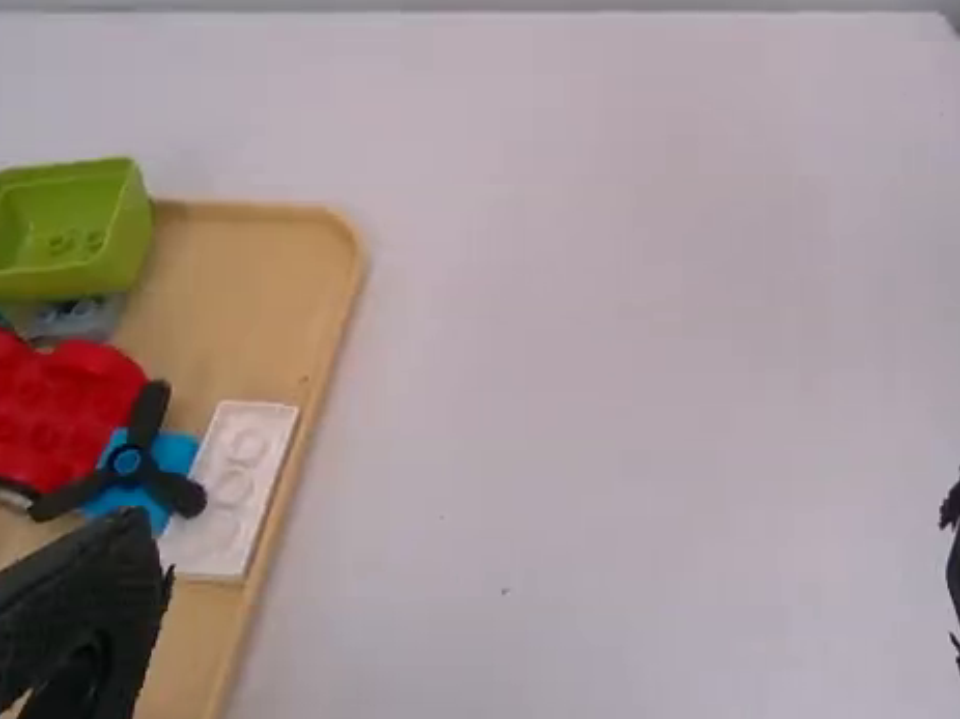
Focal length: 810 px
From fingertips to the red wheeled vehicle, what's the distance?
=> 287 millimetres.
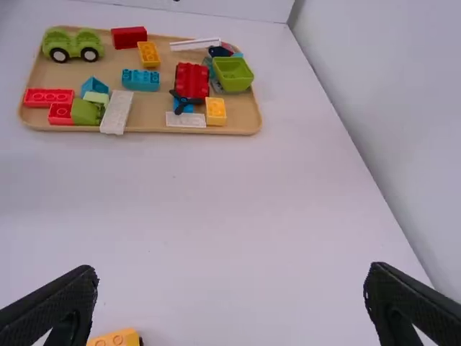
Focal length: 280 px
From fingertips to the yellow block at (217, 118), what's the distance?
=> 396 millimetres.
